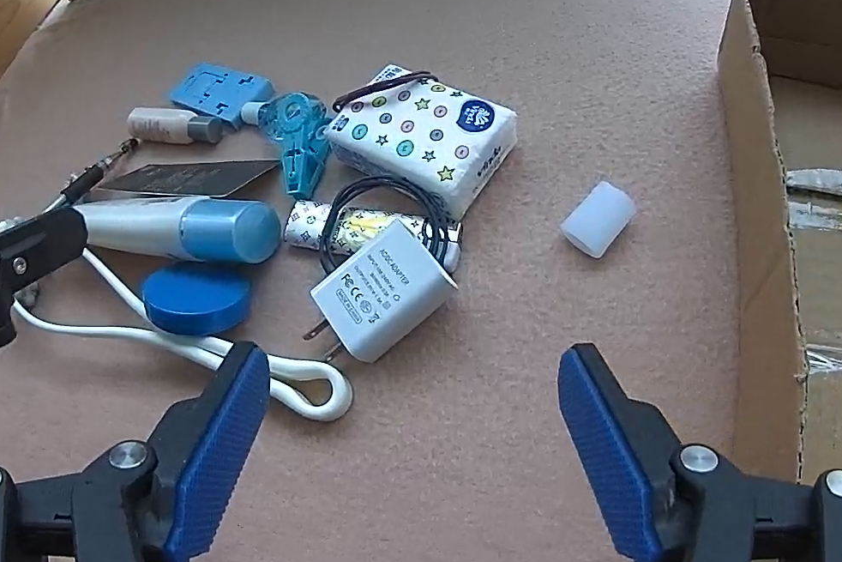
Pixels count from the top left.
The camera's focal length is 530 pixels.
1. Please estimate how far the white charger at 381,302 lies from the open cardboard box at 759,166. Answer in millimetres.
155 millimetres.
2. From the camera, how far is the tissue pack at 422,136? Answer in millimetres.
231 millimetres.
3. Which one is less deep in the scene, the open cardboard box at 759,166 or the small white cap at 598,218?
The open cardboard box.
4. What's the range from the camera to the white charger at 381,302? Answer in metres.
0.197 metres.
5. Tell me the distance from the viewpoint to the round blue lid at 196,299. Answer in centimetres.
21.4 centimetres.
